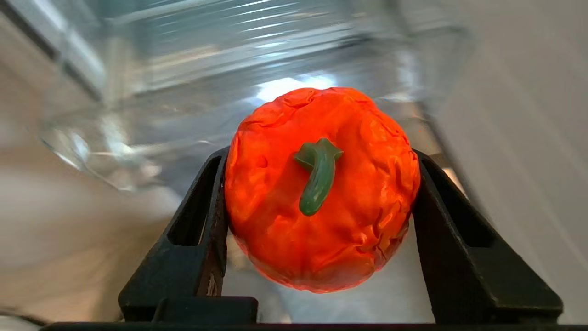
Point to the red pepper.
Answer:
[322, 189]

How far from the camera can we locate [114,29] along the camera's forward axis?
0.500m

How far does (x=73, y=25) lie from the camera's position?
46.4cm
